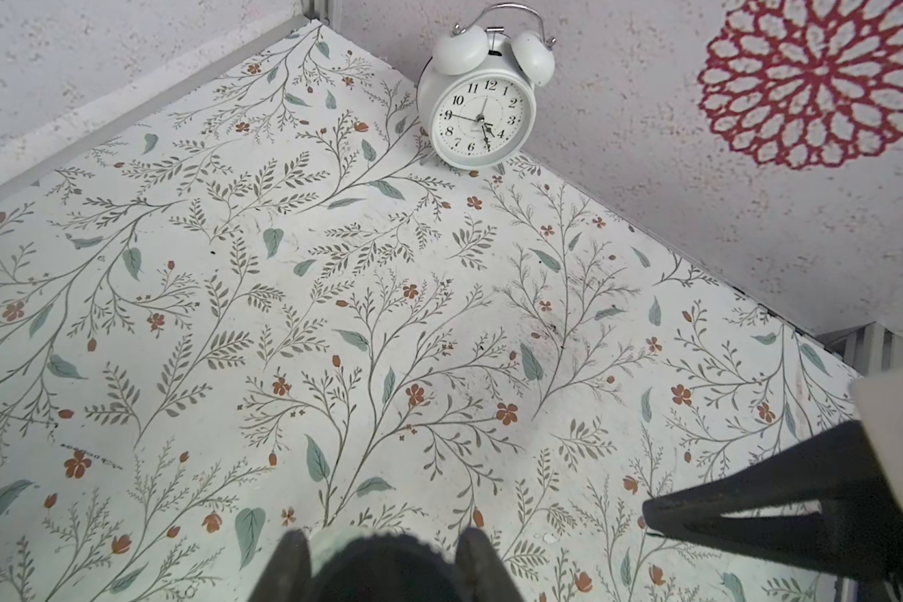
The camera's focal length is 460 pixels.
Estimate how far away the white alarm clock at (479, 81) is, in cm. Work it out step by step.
Real span ≈ 10.5 cm
Opposite edges: (428, 62), (535, 103)
Apparent span = √((535 - 428)² + (103 - 62)²) = 115 px
Depth = focal length × real span / apparent span = 460 × 10.5 / 115 = 42.0 cm
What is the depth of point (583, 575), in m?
0.311
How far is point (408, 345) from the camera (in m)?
0.378
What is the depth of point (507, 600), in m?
0.071
